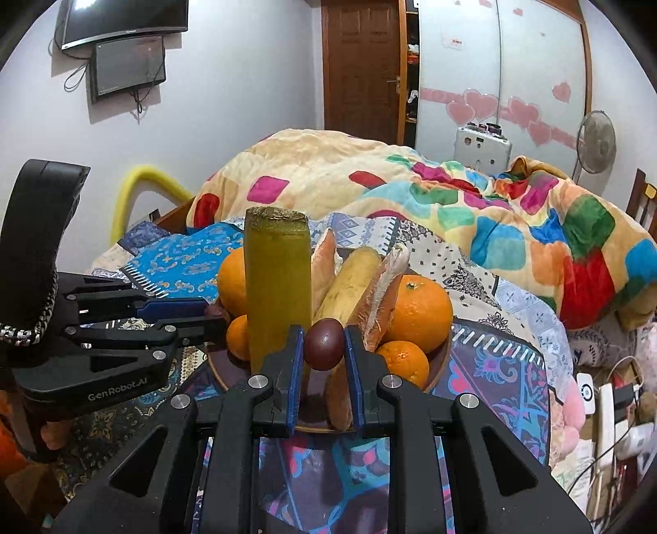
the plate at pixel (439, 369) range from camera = 14.7cm
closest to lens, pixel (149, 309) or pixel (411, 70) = Pixel (149, 309)
